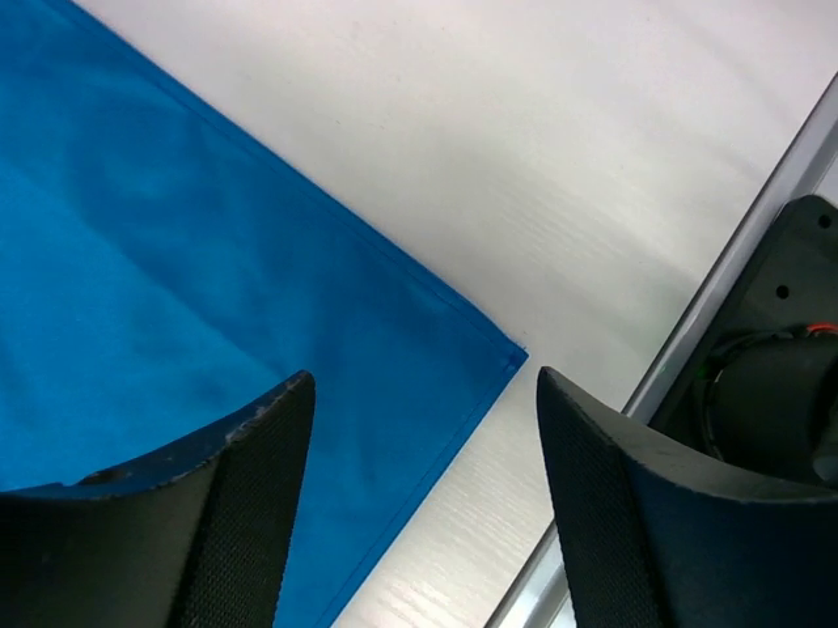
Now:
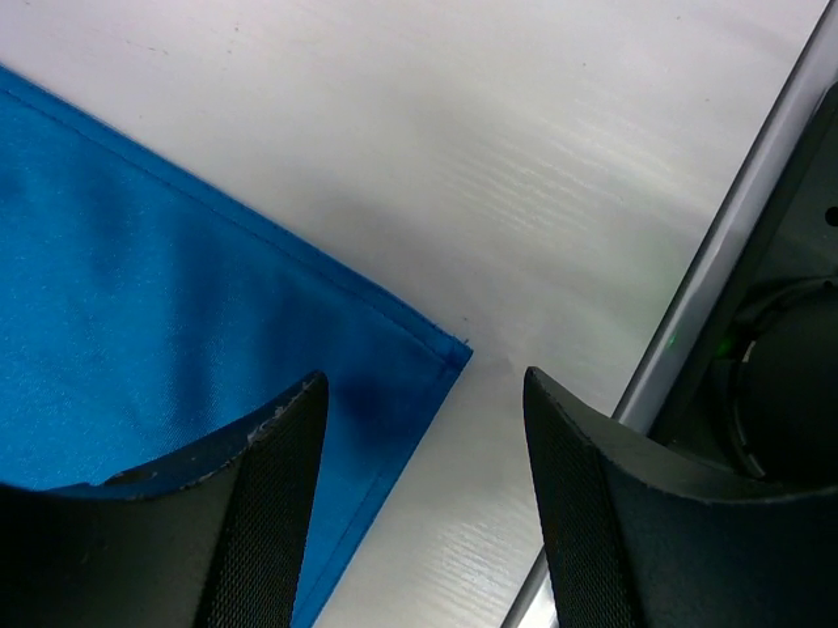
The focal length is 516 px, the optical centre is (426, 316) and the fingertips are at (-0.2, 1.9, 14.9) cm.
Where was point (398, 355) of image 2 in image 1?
[476, 352]
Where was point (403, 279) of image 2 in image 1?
[486, 299]
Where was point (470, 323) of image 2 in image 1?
[528, 336]
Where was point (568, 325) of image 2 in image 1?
[596, 344]
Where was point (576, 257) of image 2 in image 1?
[605, 297]
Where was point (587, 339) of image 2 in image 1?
[607, 356]
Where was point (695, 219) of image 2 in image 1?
[689, 281]
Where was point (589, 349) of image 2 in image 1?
[608, 364]
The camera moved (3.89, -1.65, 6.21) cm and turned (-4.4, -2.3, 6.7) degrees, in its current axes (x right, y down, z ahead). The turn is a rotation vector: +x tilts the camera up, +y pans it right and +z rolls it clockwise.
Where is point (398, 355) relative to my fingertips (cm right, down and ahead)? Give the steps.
Match in image 1: (476, 352)
Lens distortion: small
Corrected for the turn = (476, 352) rotated by (4.4, 2.3, -6.7) degrees = (498, 305)
Disparity in x = 498 - 398 = 100 px
Pixels from centre = 498 - 426 = 72 px
Depth = (focal length * move right - pixels from centre * move ahead) / disparity = (516 * 3.89 - 72 * 6.21) / 100 = (2007.24 - 447.12) / 100 = 1560.12 / 100 = 15.6 cm
Right of the camera = (x - centre x) * depth / focal length = (398 - 426) * 15.6 / 516 = -0.8 cm
Down from the camera = (y - centre y) * depth / focal length = (355 - 316) * 15.6 / 516 = 1.2 cm
Offset = (right, down, depth) - fingertips = (-0.8, 1.2, 15.6) - (-0.2, 1.9, 14.9) = (-0.6, -0.7, 0.7) cm
Would the fingertips close on that exact spot? maybe
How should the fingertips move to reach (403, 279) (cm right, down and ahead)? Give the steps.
Match in image 1: (486, 299)
Lens distortion: small
Corrected for the turn = (486, 299) rotated by (4.4, 2.3, -6.7) degrees = (503, 251)
Disparity in x = 503 - 403 = 100 px
Pixels from centre = 503 - 426 = 77 px
Depth = (focal length * move right - pixels from centre * move ahead) / disparity = (516 * 3.89 - 77 * 6.21) / 100 = (2007.24 - 478.17) / 100 = 1529.07 / 100 = 15.3 cm
Right of the camera = (x - centre x) * depth / focal length = (403 - 426) * 15.3 / 516 = -0.7 cm
Down from the camera = (y - centre y) * depth / focal length = (279 - 316) * 15.3 / 516 = -1.1 cm
Offset = (right, down, depth) - fingertips = (-0.7, -1.1, 15.3) - (-0.2, 1.9, 14.9) = (-0.5, -3.0, 0.4) cm
Would the fingertips close on that exact spot? no
